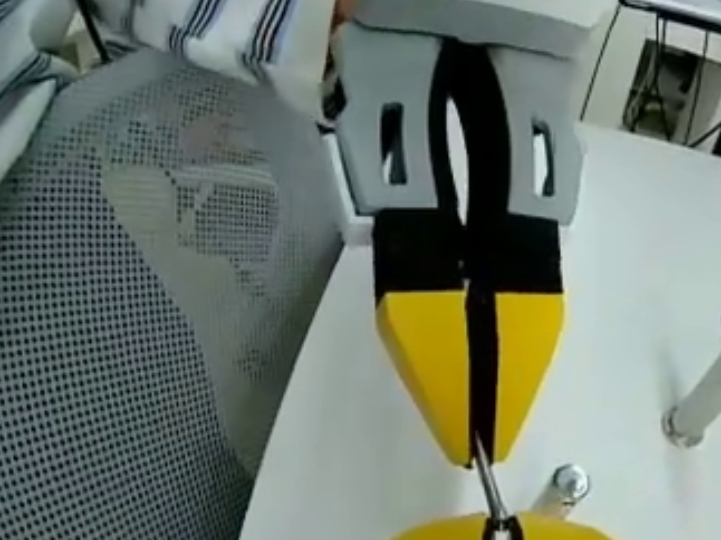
> Distance from camera: which is greater, the spot at pixel [552, 342] or the spot at pixel [315, 166]?
spot at pixel [315, 166]
> Looking at this photo, what's the depth of the spot at pixel [168, 110]? In inches, please.
9.0
> What is the depth value of the spot at pixel [204, 137]? In inches, please.
9.7
> I'm trying to tell which is farther from the camera, the spot at pixel [396, 434] or the spot at pixel [222, 324].
spot at pixel [222, 324]
> How far from the camera would you say the spot at pixel [224, 467] is? In inches, please.
9.1
